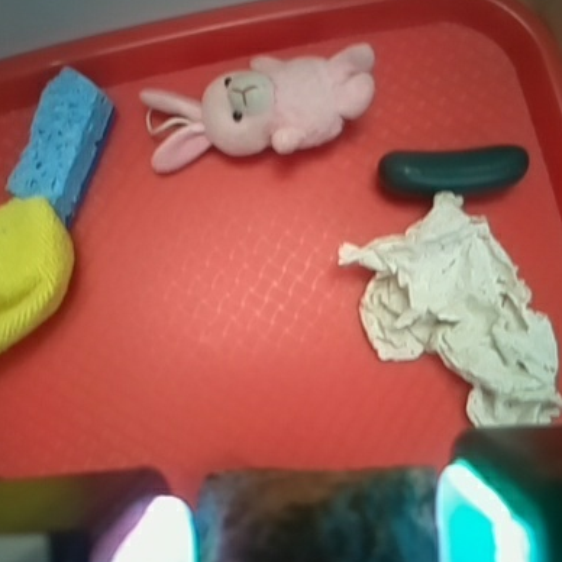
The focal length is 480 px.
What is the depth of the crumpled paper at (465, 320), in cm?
20.8
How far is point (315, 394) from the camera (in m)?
0.222
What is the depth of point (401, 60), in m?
0.231
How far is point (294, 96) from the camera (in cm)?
20.1
